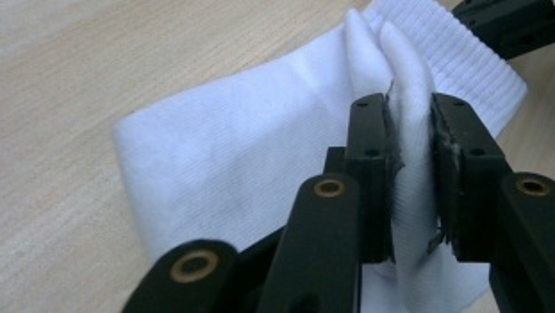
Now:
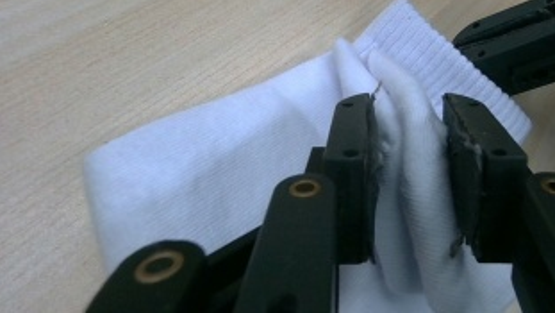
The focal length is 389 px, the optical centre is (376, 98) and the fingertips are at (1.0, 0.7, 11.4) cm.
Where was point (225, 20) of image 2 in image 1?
out of view
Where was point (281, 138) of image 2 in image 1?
[294, 114]
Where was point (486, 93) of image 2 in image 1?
[484, 60]
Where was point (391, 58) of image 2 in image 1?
[396, 27]
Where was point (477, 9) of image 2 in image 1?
out of view
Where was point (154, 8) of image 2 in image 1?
out of view
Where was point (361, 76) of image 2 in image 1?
[369, 52]
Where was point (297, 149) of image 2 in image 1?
[309, 126]
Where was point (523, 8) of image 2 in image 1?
out of view
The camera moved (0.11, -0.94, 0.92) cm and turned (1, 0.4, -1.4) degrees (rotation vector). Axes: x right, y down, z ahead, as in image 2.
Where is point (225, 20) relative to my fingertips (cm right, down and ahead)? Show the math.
In image 1: out of view, so can't triangulate
Depth by eye ≈ 14.0 cm
Right of the camera = (x - centre x) × depth / focal length = (225 - 376) × 14.0 / 389 = -5.4 cm
Down from the camera = (y - centre y) × depth / focal length = (20 - 98) × 14.0 / 389 = -2.8 cm
Offset = (right, down, depth) - fingertips = (-5.4, -2.8, 14.0) - (1.0, 0.7, 11.4) = (-6.4, -3.5, 2.6) cm
Is that point where the fingertips would close? no
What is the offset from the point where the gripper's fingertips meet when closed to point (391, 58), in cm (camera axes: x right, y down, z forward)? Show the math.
In image 1: (396, 27)
Lens distortion: small
Without the rotation = (396, 27) rotated by (-1, -0.4, 1.4) degrees = (395, 34)
Shift in y = 34 - 58 = -24 px
Pixels from centre = 34 - 98 = -64 px
Depth = (focal length × move down - pixels from centre × move ahead) / shift = (389 × (-0.94) - (-64) × 0.92) / (-24) = (-365.66 - (-58.88)) / (-24) = -306.78 / (-24) = 12.8 cm
Right of the camera = (x - centre x) × depth / focal length = (391 - 376) × 12.8 / 389 = 0.5 cm
Down from the camera = (y - centre y) × depth / focal length = (58 - 98) × 12.8 / 389 = -1.3 cm
Offset = (right, down, depth) - fingertips = (0.5, -1.3, 12.8) - (1.0, 0.7, 11.4) = (-0.5, -2.0, 1.4) cm
Is that point where the fingertips would close? no
